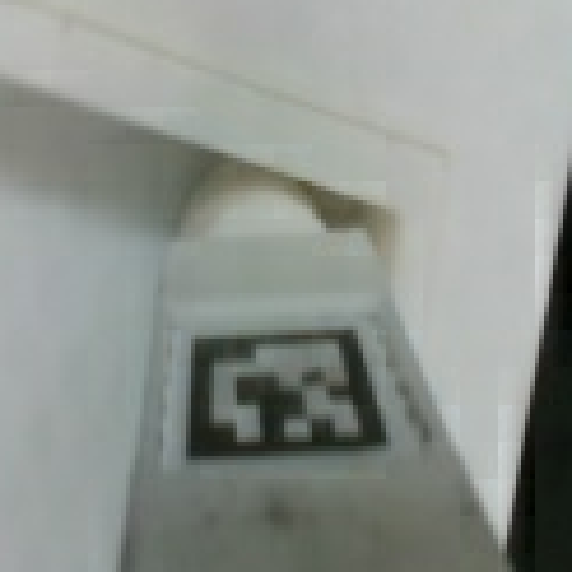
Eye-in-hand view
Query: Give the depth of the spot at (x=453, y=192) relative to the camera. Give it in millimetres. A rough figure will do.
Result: 122mm.
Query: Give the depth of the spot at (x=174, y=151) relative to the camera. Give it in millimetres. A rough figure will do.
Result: 139mm.
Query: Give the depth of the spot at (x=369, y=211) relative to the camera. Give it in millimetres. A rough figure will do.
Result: 122mm.
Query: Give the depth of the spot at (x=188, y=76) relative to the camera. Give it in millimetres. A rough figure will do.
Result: 114mm.
